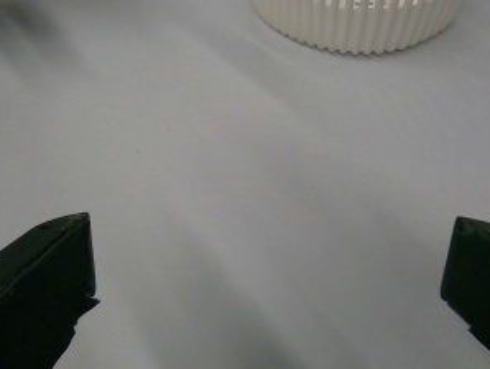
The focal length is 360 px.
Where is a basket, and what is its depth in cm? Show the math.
Location: (355, 20)
Edge pixels: (272, 27), (446, 27)
Apparent size = 446 − 272 = 174 px
Actual size ≈ 10.6 cm
Distance from the camera = focal length × actual size ÷ apparent size = 360 × 10.6 ÷ 174 = 21.9 cm
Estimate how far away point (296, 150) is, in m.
0.19
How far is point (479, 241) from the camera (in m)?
0.08
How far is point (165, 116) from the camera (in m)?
0.21
